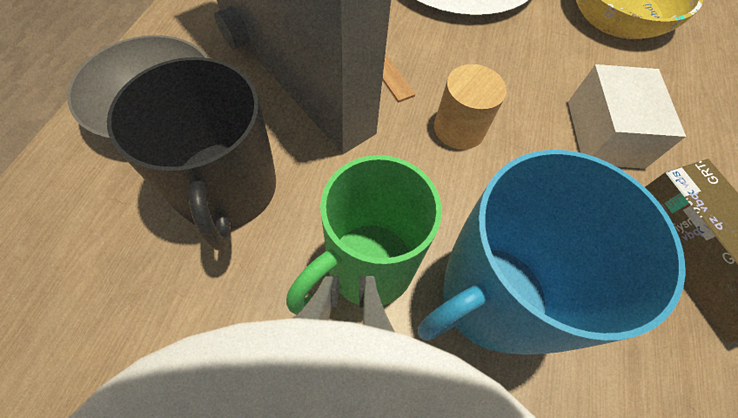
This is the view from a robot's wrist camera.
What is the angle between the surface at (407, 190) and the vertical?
0°
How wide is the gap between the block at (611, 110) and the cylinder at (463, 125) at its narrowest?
3.4 inches
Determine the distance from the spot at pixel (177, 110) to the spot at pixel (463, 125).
8.8 inches
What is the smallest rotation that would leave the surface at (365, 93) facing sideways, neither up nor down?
0°
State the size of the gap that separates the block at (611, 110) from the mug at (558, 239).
4.3 inches
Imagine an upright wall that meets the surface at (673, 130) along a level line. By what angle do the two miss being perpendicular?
0°
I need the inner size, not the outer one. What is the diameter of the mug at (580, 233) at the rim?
3.6 inches
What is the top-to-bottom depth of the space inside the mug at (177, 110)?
3.5 inches
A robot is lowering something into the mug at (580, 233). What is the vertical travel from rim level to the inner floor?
4.6 inches
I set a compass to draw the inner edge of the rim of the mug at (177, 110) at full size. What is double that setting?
3.3 inches
